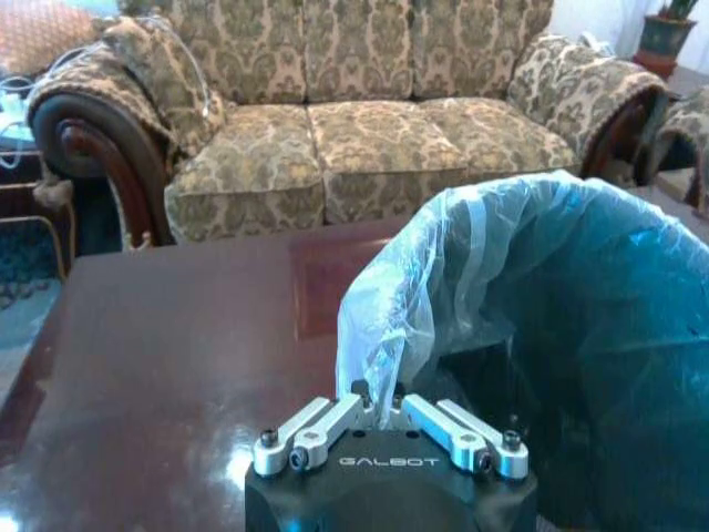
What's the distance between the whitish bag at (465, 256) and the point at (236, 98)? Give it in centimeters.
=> Around 156.0 centimeters.
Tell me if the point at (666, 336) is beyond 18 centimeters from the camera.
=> Yes.
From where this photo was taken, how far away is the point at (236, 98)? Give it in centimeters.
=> Roughly 157.1 centimeters from the viewpoint.
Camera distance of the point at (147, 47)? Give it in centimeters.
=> It's about 115.8 centimeters away.
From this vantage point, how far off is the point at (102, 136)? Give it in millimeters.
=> It's roughly 1064 millimeters from the lens.
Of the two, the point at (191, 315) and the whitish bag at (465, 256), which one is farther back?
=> Probably the point at (191, 315).
